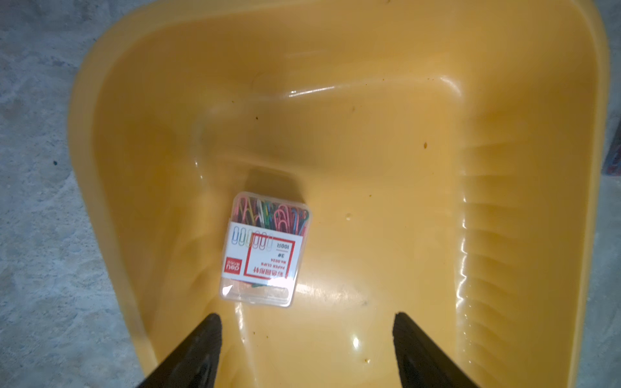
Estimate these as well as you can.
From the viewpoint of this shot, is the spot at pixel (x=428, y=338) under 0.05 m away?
No
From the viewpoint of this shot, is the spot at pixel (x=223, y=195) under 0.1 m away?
No
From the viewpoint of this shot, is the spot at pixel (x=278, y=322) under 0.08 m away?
No
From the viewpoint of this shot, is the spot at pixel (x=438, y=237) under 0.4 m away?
Yes
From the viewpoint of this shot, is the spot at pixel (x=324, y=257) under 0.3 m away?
Yes
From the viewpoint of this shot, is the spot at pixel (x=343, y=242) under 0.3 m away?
Yes
